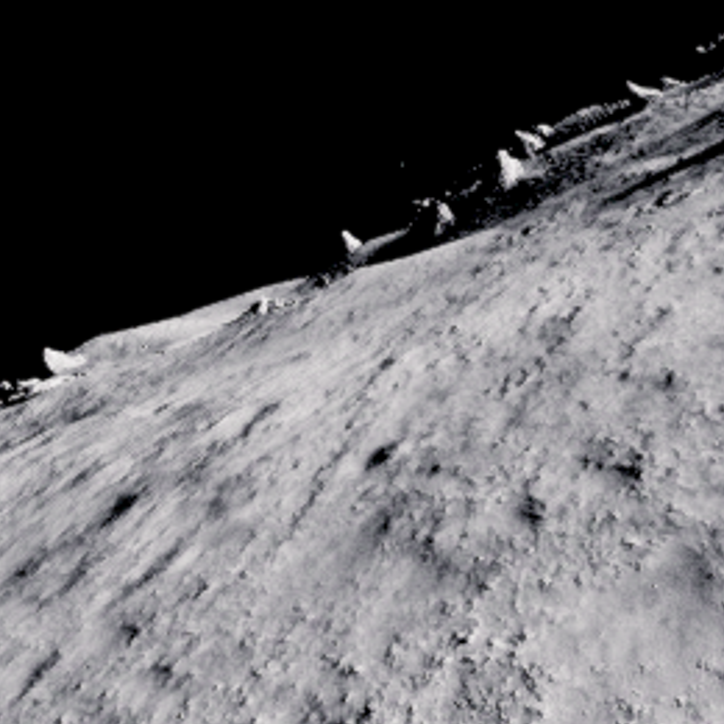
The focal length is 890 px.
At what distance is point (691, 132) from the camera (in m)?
39.8

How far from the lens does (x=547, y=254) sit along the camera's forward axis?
76.2 ft

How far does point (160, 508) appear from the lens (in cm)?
1438

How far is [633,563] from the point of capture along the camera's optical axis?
24.7 feet

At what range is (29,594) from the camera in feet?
41.3

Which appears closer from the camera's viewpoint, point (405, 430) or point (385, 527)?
point (385, 527)

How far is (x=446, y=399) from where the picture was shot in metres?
13.9

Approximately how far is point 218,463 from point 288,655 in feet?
25.5

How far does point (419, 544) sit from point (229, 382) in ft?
55.1

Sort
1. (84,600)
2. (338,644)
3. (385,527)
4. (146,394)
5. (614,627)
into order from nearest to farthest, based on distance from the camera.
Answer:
(614,627) < (338,644) < (385,527) < (84,600) < (146,394)

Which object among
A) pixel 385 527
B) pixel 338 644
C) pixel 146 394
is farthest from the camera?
pixel 146 394

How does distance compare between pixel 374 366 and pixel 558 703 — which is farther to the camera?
pixel 374 366

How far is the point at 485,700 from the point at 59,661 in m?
5.74

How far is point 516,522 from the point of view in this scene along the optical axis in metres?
9.10

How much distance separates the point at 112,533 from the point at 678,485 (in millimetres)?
8960

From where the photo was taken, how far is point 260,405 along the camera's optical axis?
64.9ft

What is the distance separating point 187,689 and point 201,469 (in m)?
7.62

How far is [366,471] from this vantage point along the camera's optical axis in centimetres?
1230

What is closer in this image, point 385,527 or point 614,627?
point 614,627

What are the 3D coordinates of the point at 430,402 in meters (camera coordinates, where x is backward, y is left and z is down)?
(-14.18, -1.11, 0.68)

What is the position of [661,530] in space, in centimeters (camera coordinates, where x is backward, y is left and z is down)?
(-785, -269, 153)

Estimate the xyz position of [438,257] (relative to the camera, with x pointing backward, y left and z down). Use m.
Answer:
(-34.12, -2.98, -3.91)

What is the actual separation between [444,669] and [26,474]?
16.2m
